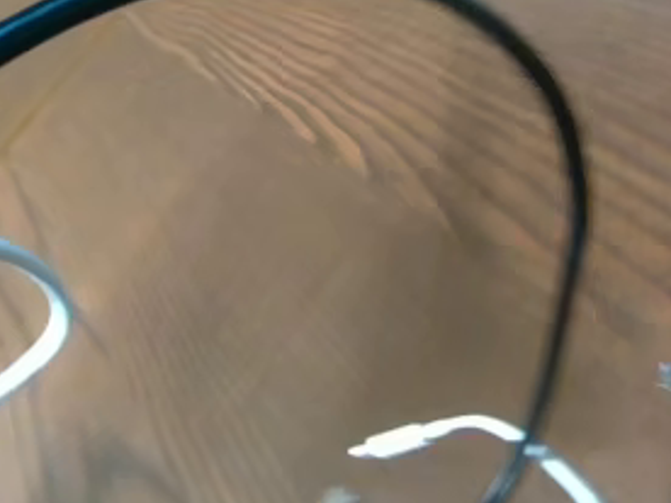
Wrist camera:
z offset the spot at pixel (x=273, y=161) from the spot at pixel (x=567, y=372) (metres)	0.19
spatial distance the spot at pixel (x=664, y=438) to the spot at pixel (x=570, y=258) (metres)	0.08
the spot at pixel (x=664, y=438) range from camera (metres)	0.27
d(the spot at pixel (x=652, y=419), the spot at pixel (x=567, y=372)) (metres)	0.03
the spot at pixel (x=570, y=258) distance from viewpoint (metres)	0.33
